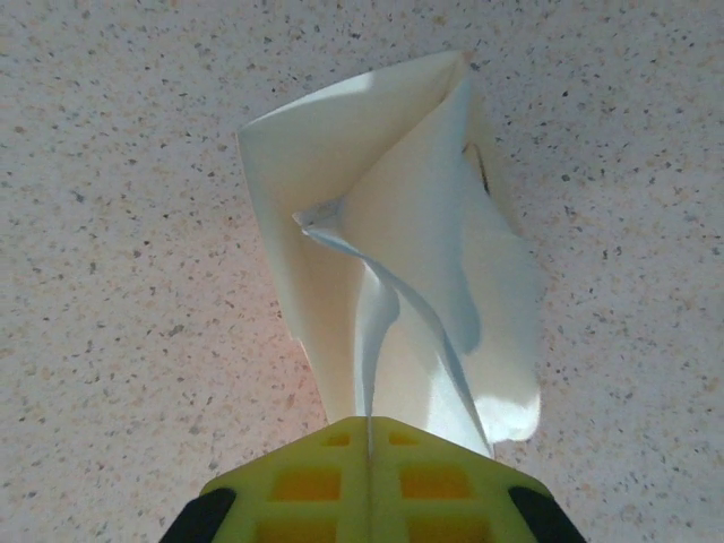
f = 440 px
**I want the depth gap: how far behind point 322,439 is point 579,442 in millimetres? Roughly is fine.**
About 116 millimetres.

**What's the depth to point 480,130 in millimetres? Roughly is fine.**
About 203 millimetres.

**camera to point 170,518 distance pls
(Unit: millimetres) Roughly is fine.**
About 189 millimetres.

**How far does the camera sit from point 644,491 in millimetres? Roughly is fine.**
About 195 millimetres.

**What depth would a depth sensor at the camera report for point 210,53 in millimetres? Roughly is fine.**
About 203 millimetres.

**From where this photo was taken, how far away is point 593,43 in millimetres? Roughly is fine.**
About 208 millimetres.

**Say how far point 644,491 is from point 322,439. (Unit: millimetres) Roughly is fine.**
About 188 millimetres.

